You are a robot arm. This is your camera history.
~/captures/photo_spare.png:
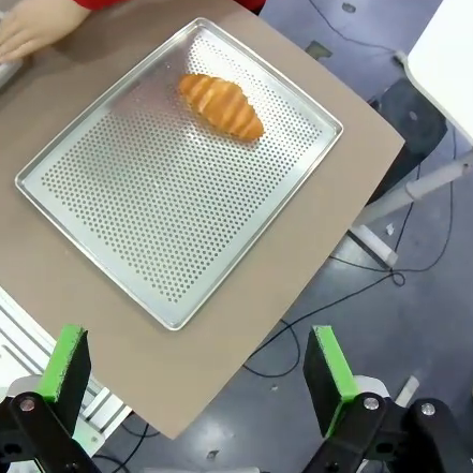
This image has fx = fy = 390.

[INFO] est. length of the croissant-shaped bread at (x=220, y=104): 14 centimeters
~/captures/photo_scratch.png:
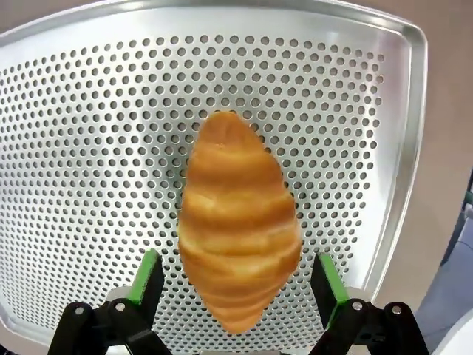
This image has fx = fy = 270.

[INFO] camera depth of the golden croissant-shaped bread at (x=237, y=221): 12 centimeters
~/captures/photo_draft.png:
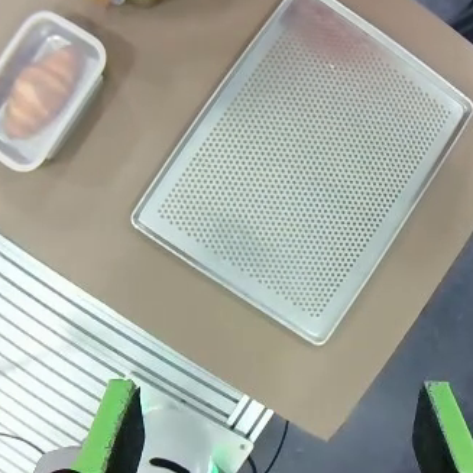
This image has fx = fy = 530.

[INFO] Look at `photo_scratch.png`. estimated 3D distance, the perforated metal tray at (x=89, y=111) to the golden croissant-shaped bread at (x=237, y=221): 11 centimeters
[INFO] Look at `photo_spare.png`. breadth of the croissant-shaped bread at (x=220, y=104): 7 centimeters
